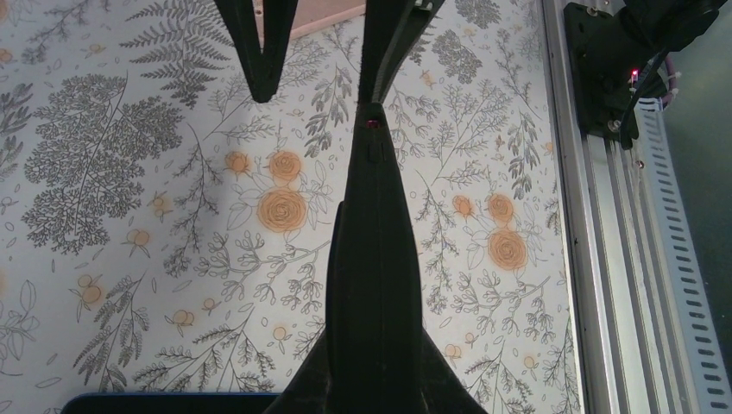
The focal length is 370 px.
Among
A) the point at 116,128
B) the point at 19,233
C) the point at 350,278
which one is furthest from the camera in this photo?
the point at 116,128

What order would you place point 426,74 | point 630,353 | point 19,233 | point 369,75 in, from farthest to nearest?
point 426,74
point 630,353
point 19,233
point 369,75

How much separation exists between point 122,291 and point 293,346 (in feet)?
0.41

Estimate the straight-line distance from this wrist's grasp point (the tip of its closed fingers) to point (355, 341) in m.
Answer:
0.03

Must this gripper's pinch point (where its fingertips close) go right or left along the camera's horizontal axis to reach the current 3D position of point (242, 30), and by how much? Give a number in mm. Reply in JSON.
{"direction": "left", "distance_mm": 61}

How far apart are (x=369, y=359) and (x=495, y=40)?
0.46 meters

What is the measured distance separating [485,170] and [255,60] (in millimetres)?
251

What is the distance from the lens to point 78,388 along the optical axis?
0.23 metres

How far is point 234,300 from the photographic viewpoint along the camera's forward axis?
27.3cm

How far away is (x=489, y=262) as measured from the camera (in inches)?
13.04

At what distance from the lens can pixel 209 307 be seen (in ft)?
0.88

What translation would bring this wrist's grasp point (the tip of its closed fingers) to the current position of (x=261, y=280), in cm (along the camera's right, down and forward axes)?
(-8.2, 2.2, 18.7)

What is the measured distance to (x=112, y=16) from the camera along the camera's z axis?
0.34 metres

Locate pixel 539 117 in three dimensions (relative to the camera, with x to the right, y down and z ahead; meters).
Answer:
(0.190, -0.098, 0.411)

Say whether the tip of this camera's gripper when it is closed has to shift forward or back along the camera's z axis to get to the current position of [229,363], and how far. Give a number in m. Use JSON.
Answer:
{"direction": "forward", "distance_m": 0.162}

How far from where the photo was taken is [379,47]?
0.519 ft

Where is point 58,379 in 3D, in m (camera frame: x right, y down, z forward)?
(-0.194, 0.109, 0.232)

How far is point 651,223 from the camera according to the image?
385 millimetres

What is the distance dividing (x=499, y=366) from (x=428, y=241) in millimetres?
116

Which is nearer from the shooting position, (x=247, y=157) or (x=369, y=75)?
(x=369, y=75)

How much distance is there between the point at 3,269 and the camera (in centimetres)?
24.7

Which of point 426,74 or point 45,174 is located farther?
point 426,74

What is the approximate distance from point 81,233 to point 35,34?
0.19m

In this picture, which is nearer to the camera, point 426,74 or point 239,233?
point 239,233

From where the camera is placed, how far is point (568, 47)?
1.500ft

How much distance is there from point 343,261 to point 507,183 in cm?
33.2

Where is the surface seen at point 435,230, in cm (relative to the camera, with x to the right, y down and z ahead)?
(6.0, 2.2, 33.1)
